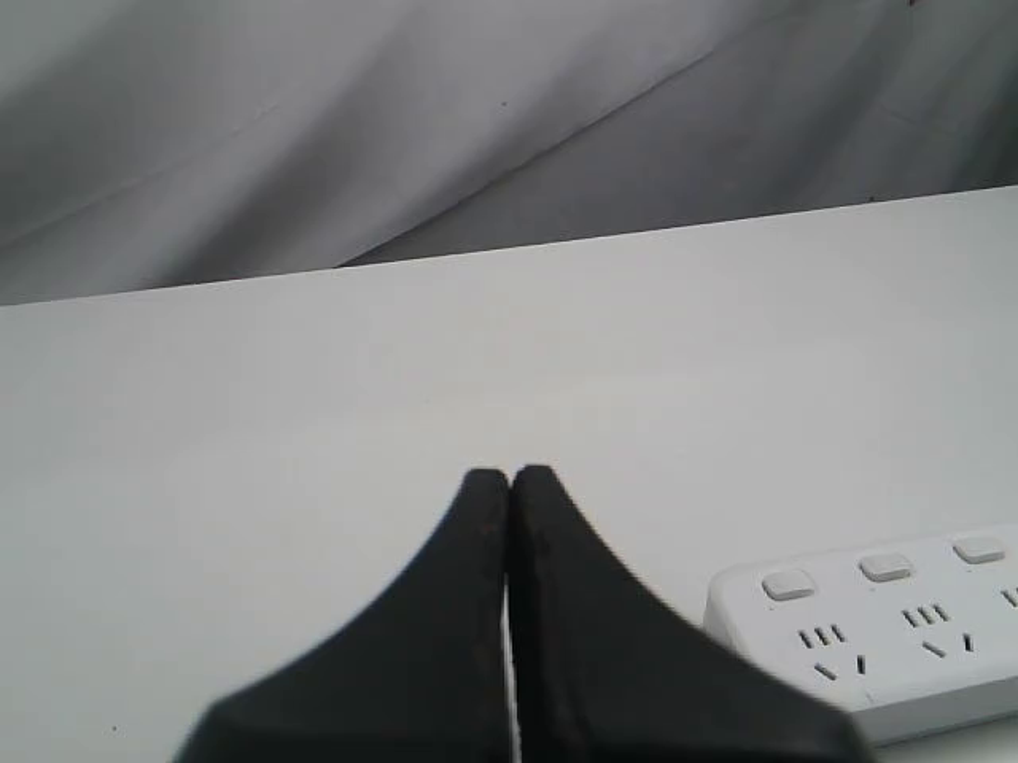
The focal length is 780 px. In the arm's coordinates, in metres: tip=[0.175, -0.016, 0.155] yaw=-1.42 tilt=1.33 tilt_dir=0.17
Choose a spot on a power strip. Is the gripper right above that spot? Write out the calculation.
Power strip: at (891, 628)
Going straight down, the gripper lands: below the image
Error right in the image ≈ 0.128 m
Error up in the image ≈ 0.096 m
Image right, in the arm's axes = (cos(yaw), sin(yaw)) = (cos(-1.42), sin(-1.42)) = (0.150, -0.989)
Image up, in the arm's axes = (-sin(yaw), cos(yaw)) = (0.989, 0.150)
Move = error right × image right + error up × image up = 0.128 × (0.150, -0.989) + 0.096 × (0.989, 0.150) = (0.114, -0.112) m
New position = tip + move = (0.175, -0.016) + (0.114, -0.112) = (0.289, -0.128) m
Length of the move = √(0.114² + (-0.112)²) = 0.160 m
Lined up (within 0.02 m)? 0.160 ≥ 0.02, so no
